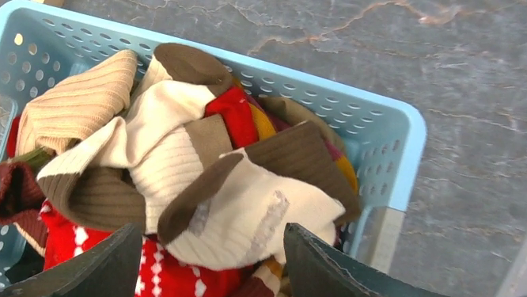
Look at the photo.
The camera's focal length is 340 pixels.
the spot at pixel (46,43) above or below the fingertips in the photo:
above
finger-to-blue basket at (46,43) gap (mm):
221
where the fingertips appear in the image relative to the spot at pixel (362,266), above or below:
above
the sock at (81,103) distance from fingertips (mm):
139
